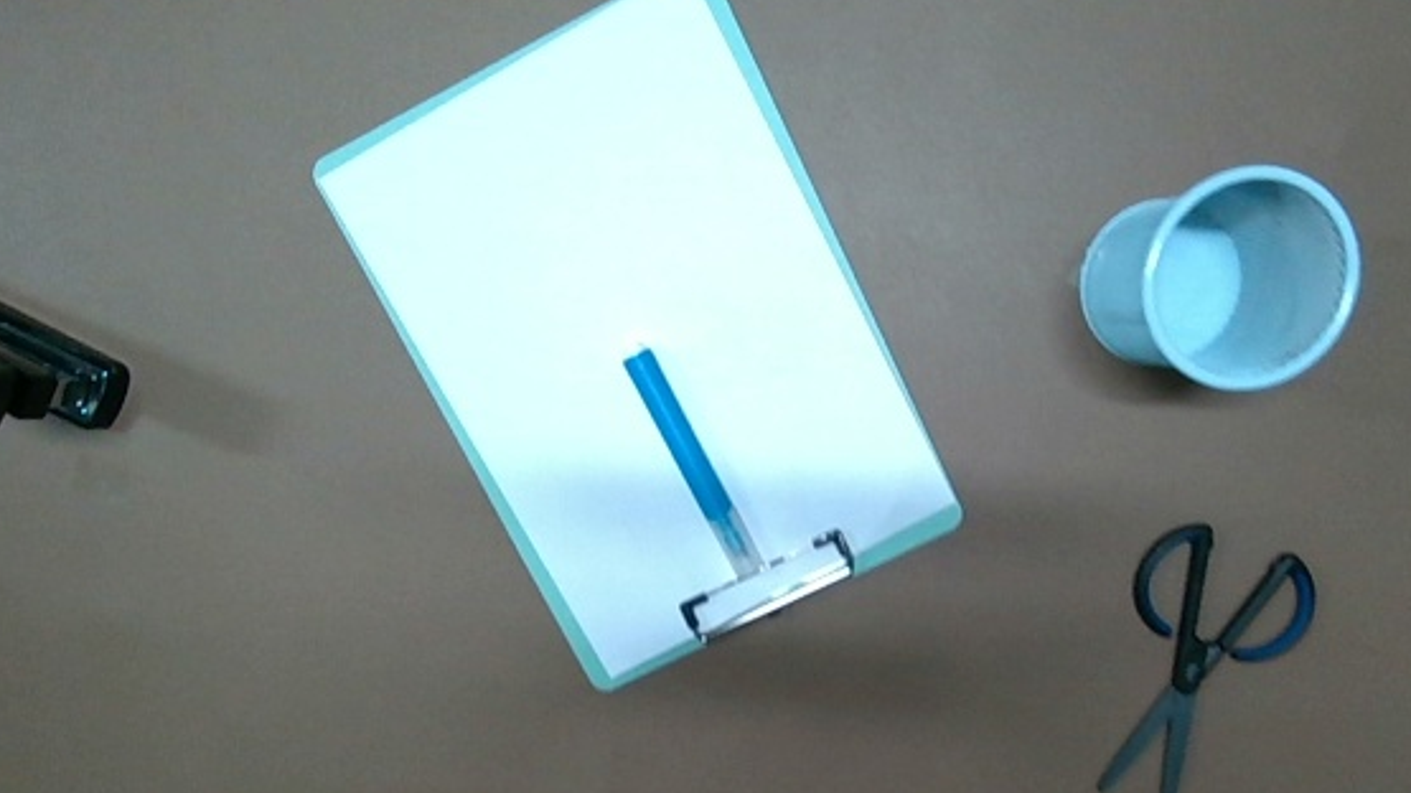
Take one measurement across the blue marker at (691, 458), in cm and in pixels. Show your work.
Actual size: about 12.9 cm
Endpoints: (636, 353), (752, 574)
Size in pixels = sqrt((752 - 636)^2 + (574 - 353)^2) = 250 px
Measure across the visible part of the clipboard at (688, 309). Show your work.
Actual size: about 22.1 cm
Endpoints: (452, 428), (834, 237)
Size in pixels = sqrt((834 - 452)^2 + (428 - 237)^2) = 427 px
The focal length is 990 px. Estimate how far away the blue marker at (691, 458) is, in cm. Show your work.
Distance from the camera = focal length * actual size / size in pixels = 990 * 12.9 / 250 = 51.1 cm
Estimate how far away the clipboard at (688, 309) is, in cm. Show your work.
Distance from the camera = focal length * actual size / size in pixels = 990 * 22.1 / 427 = 51.2 cm
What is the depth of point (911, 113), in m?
0.483
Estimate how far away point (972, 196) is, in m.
0.490
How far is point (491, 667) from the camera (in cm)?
54.2
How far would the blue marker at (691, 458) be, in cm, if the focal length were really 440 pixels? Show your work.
Distance from the camera = focal length * actual size / size in pixels = 440 * 12.9 / 250 = 22.7 cm
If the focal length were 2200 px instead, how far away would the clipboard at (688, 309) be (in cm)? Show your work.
Distance from the camera = focal length * actual size / size in pixels = 2200 * 22.1 / 427 = 113.9 cm
